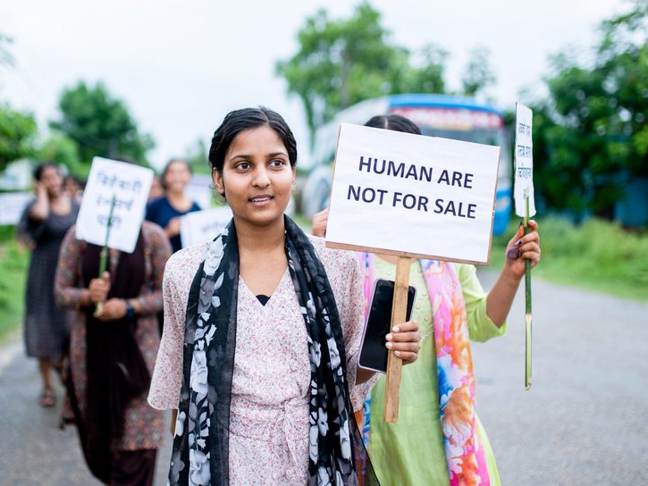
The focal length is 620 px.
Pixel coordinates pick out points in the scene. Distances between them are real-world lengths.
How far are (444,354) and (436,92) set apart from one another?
73.7ft

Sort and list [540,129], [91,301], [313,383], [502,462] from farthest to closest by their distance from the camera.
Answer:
[540,129] > [502,462] > [91,301] > [313,383]

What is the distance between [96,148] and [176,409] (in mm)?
41037

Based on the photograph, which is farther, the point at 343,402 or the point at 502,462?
the point at 502,462

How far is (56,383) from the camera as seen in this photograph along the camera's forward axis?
5.88m

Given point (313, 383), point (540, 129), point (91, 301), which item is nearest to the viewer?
point (313, 383)

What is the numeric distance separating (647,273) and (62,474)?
10.9 metres

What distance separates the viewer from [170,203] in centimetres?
521

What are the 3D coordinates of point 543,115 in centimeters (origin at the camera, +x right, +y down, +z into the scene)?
(657, -384, 1914)

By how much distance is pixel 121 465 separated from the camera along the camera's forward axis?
3104 millimetres

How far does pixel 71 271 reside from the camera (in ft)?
10.7

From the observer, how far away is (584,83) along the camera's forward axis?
1773 cm

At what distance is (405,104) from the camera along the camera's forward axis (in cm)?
1220

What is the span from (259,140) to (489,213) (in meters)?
0.73

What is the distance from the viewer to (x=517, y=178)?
2158 millimetres

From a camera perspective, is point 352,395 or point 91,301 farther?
point 91,301

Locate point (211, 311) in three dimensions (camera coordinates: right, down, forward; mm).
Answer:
(-325, 196, 1778)

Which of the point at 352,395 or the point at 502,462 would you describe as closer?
the point at 352,395

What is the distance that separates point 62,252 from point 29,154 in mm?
18675

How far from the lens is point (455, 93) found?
22398 millimetres

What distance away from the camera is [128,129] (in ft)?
135

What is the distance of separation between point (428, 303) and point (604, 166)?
17493 millimetres

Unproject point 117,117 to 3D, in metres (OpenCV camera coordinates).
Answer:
(-13.62, -8.29, 39.87)
